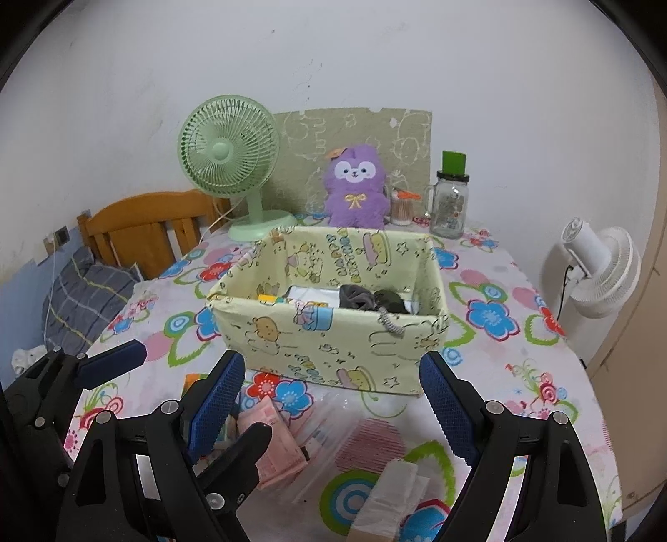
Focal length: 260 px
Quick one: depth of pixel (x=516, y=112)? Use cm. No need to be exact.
42

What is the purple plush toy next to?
It is next to a small clear container with an orange-red top, near a glass jar at the back of the table.

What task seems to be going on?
The robot seems to be sorting or tidying small items on a table, perhaps by putting them into a box.

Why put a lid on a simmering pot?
To keep heat and moisture in.

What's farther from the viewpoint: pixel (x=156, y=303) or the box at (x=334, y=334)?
pixel (x=156, y=303)

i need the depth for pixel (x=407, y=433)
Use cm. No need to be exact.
19

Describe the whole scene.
A table with a colorful floral cover holds an open patterned box, a green fan, a purple plush toy, a glass jar and some small packets. Black gripper arms with blue pads reach in from the front. Behind the table are a pale wall and a wooden chair or headboard, with a white fan to the right.

